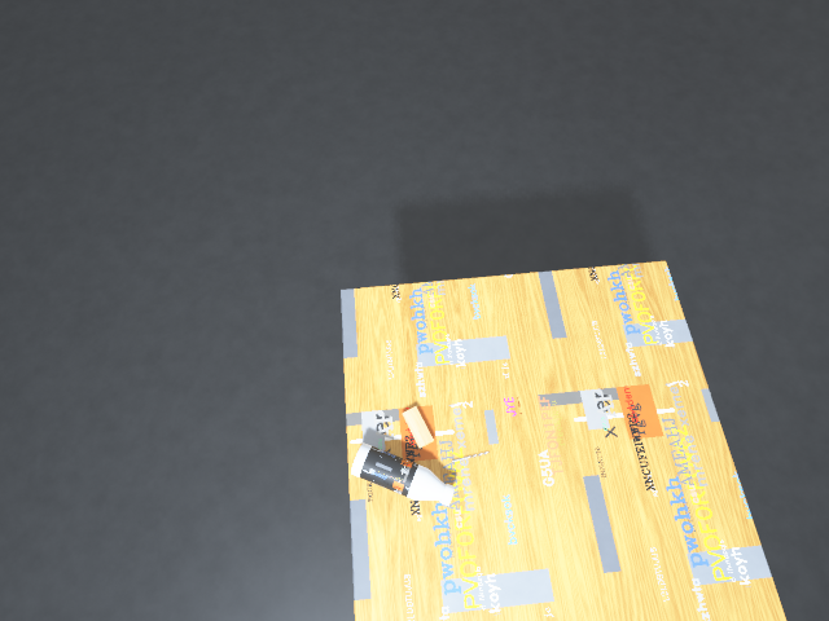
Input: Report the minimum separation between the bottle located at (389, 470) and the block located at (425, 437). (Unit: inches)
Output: 1 inch
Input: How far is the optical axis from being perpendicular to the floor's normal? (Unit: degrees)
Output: 67°
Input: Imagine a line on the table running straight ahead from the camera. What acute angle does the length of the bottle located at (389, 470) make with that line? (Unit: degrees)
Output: 68°
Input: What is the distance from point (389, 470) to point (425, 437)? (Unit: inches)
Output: 3 inches
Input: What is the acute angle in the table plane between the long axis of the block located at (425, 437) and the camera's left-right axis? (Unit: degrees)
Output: 63°
